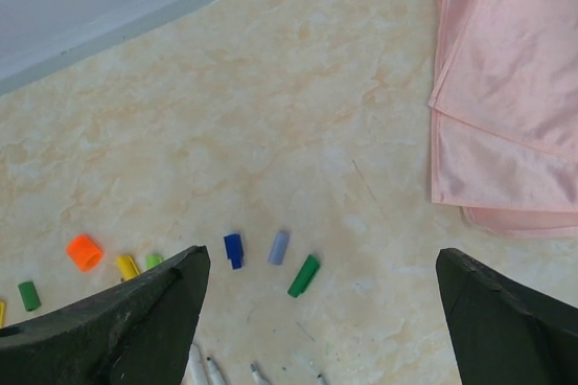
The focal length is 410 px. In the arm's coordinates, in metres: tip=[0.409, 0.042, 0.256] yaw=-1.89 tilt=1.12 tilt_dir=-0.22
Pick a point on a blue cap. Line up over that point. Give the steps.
Blue cap: pixel (279, 246)
Where the gripper would land: (376, 283)
Gap right in the picture ≈ -0.092 m
Gap up in the picture ≈ 0.035 m
Picture right, in the arm's axes = (cos(yaw), sin(yaw)) = (cos(-1.89), sin(-1.89)) = (-0.314, -0.949)
Picture up, in the arm's axes = (-sin(yaw), cos(yaw)) = (0.949, -0.314)
Move = gap right × picture right + gap up × picture up = -0.092 × (-0.314, -0.949) + 0.035 × (0.949, -0.314) = (0.062, 0.076) m
Target = tip + move = (0.409, 0.042) + (0.062, 0.076) = (0.471, 0.118) m
Length of the move = √(0.062² + 0.076²) = 0.098 m
Lined up to begin with (within 0.02 m)? 0.098 ≥ 0.02, so no
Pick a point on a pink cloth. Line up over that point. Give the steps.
Pink cloth: pixel (549, 102)
Where the gripper would land: (376, 283)
Gap right in the picture ≈ 0.163 m
Gap up in the picture ≈ 0.161 m
Picture right, in the arm's axes = (cos(yaw), sin(yaw)) = (cos(-1.89), sin(-1.89)) = (-0.314, -0.949)
Picture up, in the arm's axes = (-sin(yaw), cos(yaw)) = (0.949, -0.314)
Move = gap right × picture right + gap up × picture up = 0.163 × (-0.314, -0.949) + 0.161 × (0.949, -0.314) = (0.102, -0.205) m
Target = tip + move = (0.409, 0.042) + (0.102, -0.205) = (0.511, -0.163) m
Length of the move = √(0.102² + (-0.205)²) = 0.229 m
Lined up to begin with (within 0.02 m)? 0.229 ≥ 0.02, so no
